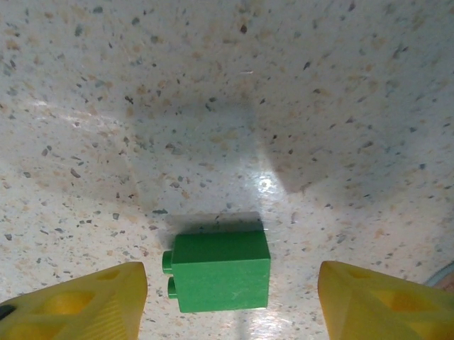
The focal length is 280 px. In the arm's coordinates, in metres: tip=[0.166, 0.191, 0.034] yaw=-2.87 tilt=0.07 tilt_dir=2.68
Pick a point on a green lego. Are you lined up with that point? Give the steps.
Green lego: pixel (220, 270)
Spot straight below the gripper: (229, 233)
Error right in the picture: about -0.004 m
Error up in the picture: about -0.011 m
Picture right, in the arm's axes = (cos(yaw), sin(yaw)) = (cos(-2.87), sin(-2.87)) = (-0.963, -0.268)
Picture up, in the arm's axes = (-sin(yaw), cos(yaw)) = (0.268, -0.963)
Move = error right * picture right + error up * picture up = -0.004 * (-0.963, -0.268) + (-0.011) * (0.268, -0.963) = (0.001, 0.012) m
New position = tip + move = (0.166, 0.191) + (0.001, 0.012) = (0.167, 0.203) m
Distance to move = sqrt(0.001^2 + 0.012^2) = 0.012 m
Lined up (within 0.02 m)? 0.012 < 0.02, so yes
